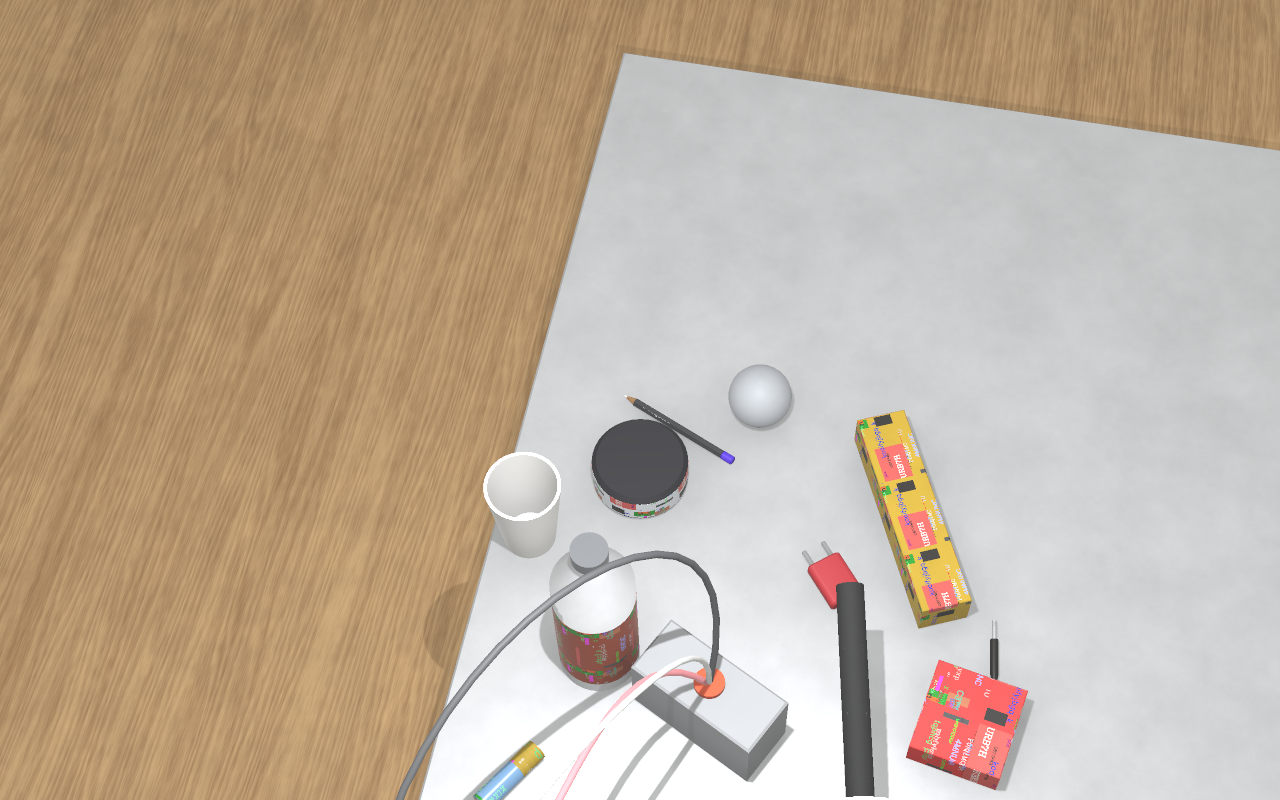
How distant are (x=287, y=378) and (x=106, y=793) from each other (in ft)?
1.992

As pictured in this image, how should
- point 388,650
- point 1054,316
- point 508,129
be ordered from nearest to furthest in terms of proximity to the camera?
1. point 1054,316
2. point 388,650
3. point 508,129

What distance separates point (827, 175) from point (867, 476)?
0.334 metres

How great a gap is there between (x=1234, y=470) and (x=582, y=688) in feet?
2.000

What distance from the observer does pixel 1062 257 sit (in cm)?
186.6

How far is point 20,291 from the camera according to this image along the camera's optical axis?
9.066 ft

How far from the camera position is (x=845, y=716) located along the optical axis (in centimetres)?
151.3

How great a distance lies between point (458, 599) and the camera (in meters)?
2.512

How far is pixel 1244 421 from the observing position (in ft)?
5.817

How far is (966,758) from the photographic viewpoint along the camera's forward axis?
5.219ft

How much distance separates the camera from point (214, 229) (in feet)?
9.217

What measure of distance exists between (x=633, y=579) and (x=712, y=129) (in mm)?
578

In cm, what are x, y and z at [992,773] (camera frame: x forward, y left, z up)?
(158.4, -28.3, -30.0)

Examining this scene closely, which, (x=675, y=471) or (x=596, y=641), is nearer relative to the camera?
(x=596, y=641)

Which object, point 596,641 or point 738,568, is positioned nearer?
point 596,641

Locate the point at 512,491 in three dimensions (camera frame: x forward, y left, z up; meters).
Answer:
(1.705, 0.110, -0.079)

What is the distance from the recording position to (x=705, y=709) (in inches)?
61.88
